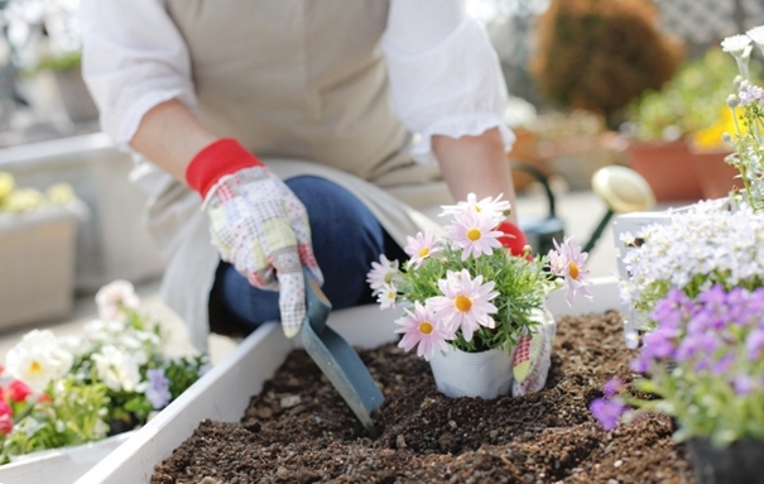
<question>Do you know how wide the gardening glove at column 256, row 225 is?</question>
<answer>approximately 0.10 metres</answer>
<question>How long is the white flower pot at column 472, row 373 in reality?</question>
<answer>approximately 0.08 metres</answer>
